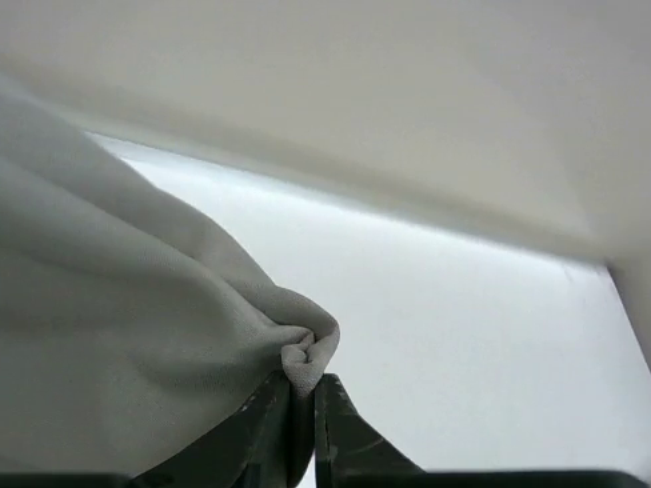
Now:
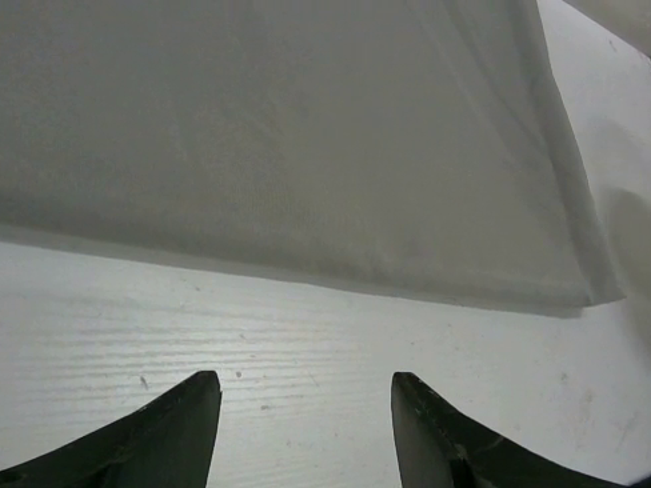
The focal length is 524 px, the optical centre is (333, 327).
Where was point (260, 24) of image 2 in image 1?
hidden
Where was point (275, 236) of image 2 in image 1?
out of view
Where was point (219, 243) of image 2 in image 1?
out of view
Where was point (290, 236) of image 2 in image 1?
out of view
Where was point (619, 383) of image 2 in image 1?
out of view
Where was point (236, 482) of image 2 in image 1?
out of view
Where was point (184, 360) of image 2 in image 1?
out of view
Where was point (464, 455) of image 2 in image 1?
on the gripper
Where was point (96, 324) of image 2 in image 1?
out of view
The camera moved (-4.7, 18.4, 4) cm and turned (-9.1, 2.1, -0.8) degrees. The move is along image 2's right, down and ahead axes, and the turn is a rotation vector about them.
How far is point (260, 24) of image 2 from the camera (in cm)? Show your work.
Match in image 1: hidden, so can't triangulate
Depth ≈ 29.1 cm
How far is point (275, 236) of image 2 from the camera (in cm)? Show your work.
Match in image 1: out of view, so can't triangulate
Depth ≈ 25.7 cm
